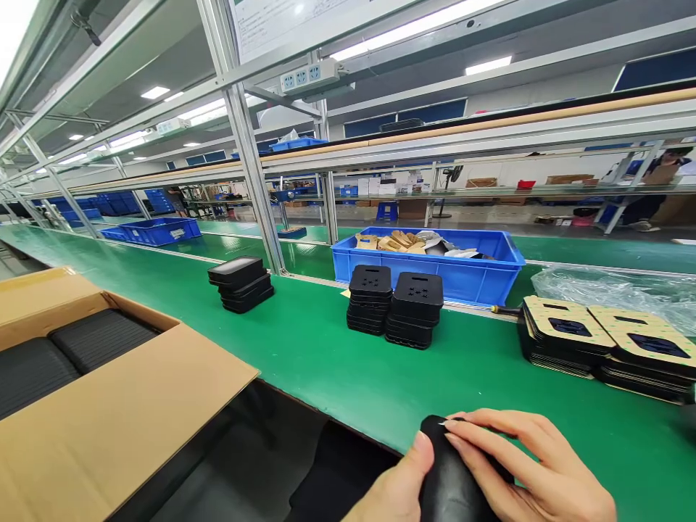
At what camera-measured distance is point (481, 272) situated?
23.14 inches

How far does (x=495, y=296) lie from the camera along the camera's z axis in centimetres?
62.1

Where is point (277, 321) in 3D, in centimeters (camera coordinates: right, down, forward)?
(-18.6, 20.9, 57.3)

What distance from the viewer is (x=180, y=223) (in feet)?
4.944

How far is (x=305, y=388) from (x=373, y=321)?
0.701 feet

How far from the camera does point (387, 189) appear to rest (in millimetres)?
3925

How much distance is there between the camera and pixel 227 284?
22.02 inches

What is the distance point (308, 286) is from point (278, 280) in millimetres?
131

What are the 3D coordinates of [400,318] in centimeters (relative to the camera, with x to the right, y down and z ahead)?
(10.2, 15.3, 47.2)

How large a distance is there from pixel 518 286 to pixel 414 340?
0.624 meters

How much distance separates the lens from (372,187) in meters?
4.216

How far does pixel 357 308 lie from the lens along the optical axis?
507mm

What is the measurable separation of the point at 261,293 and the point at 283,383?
0.329 meters

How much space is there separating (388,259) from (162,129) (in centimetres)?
123.7

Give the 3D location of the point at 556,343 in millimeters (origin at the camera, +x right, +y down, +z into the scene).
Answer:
(340, 182, 430)

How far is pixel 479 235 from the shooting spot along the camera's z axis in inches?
34.25

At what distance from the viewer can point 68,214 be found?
3.608m

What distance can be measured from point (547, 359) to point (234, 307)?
2.222 ft
